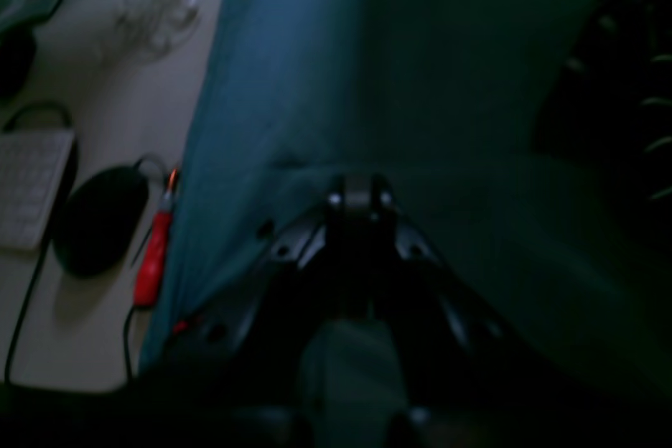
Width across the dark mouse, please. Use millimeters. 66 millimetres.
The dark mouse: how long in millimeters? 109 millimetres.
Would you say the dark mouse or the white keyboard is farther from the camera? The white keyboard.
